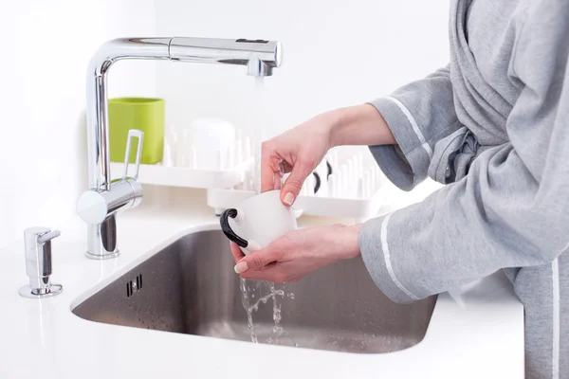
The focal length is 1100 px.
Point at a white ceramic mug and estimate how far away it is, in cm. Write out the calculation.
Location: (258, 221)
Edge pixels: (224, 233), (292, 210)
Apparent size = √((292 − 224)² + (233 − 210)²) = 72 px
Physical size ≈ 9.5 cm
Depth = focal length × physical size / apparent size = 1100 × 9.5 / 72 = 145.1 cm
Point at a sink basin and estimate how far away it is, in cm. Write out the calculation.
Location: (221, 313)
Edge pixels: (79, 304), (429, 321)
Apparent size = √((429 − 79)² + (321 − 304)²) = 350 px
Physical size ≈ 53.9 cm
Depth = focal length × physical size / apparent size = 1100 × 53.9 / 350 = 169.4 cm
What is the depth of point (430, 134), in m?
1.571
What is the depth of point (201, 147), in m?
1.887
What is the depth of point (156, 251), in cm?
164.4
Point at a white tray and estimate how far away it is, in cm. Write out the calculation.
Location: (306, 204)
Edge pixels: (208, 198), (380, 207)
Apparent size = √((380 − 208)² + (207 − 198)²) = 172 px
Physical size ≈ 27.7 cm
Depth = focal length × physical size / apparent size = 1100 × 27.7 / 172 = 177.2 cm
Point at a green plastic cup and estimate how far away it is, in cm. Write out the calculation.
Location: (138, 120)
Edge pixels: (132, 98), (144, 163)
Apparent size = √((144 − 132)² + (163 − 98)²) = 66 px
Physical size ≈ 11.2 cm
Depth = focal length × physical size / apparent size = 1100 × 11.2 / 66 = 186.7 cm
